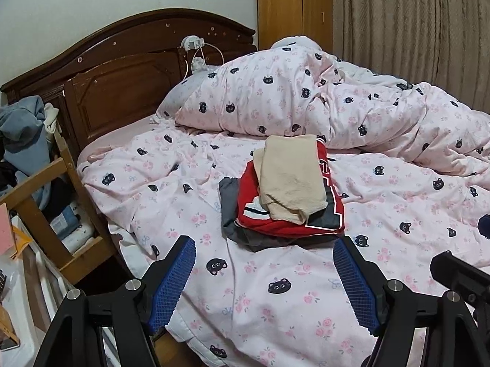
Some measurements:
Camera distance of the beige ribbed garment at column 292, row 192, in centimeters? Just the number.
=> 35.1
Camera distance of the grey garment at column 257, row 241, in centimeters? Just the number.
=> 34.6
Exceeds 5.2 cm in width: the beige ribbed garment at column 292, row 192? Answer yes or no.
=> Yes.
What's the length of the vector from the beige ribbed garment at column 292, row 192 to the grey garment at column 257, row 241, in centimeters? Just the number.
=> 9.6
